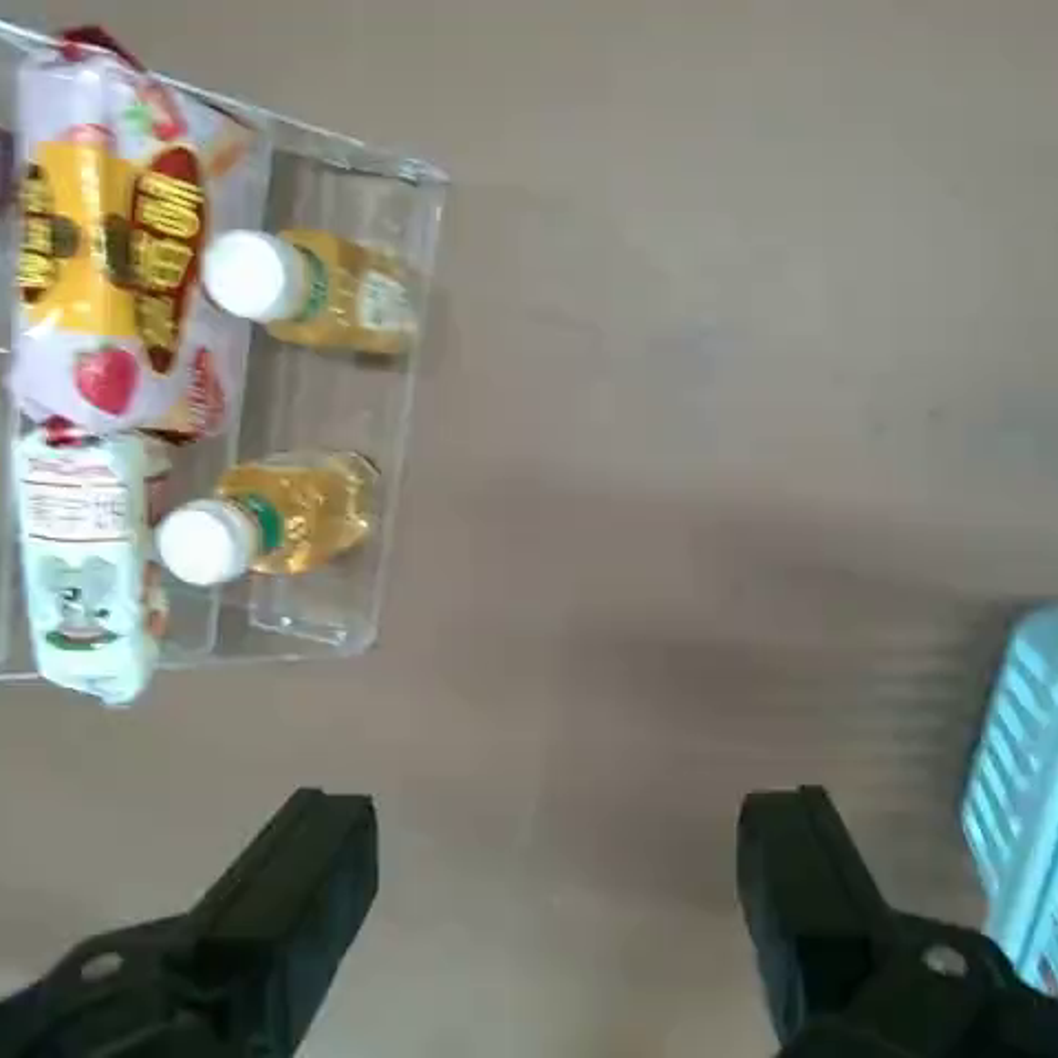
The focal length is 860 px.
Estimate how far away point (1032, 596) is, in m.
0.53
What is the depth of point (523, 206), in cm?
52.3
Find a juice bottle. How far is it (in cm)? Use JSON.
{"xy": [285, 512], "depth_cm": 46.1}
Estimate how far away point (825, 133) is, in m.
0.50
